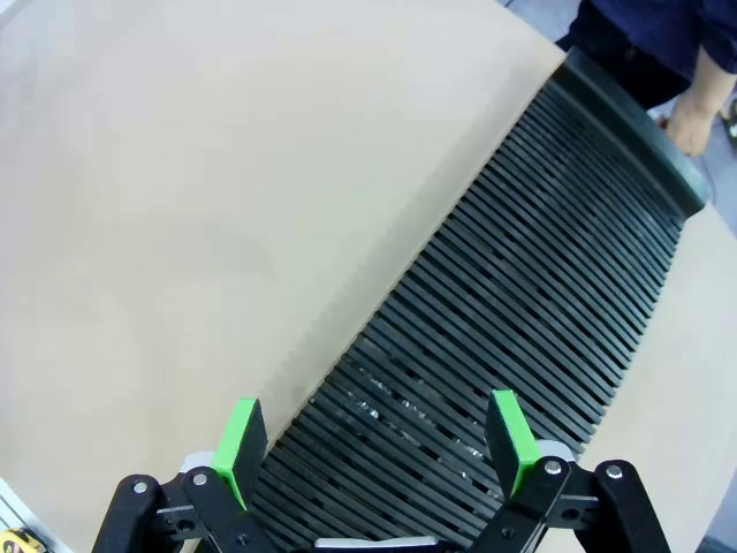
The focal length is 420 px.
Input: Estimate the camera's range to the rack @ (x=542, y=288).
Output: 25.7 centimetres.
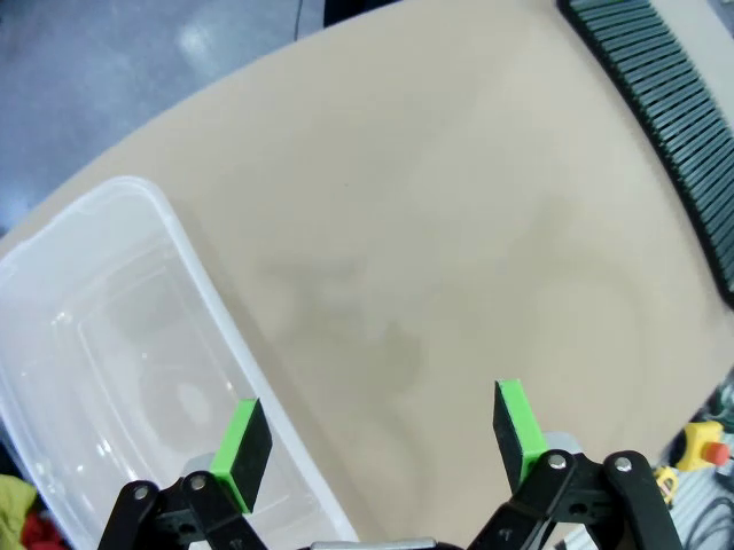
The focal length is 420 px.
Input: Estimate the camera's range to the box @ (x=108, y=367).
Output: 33.2 centimetres.
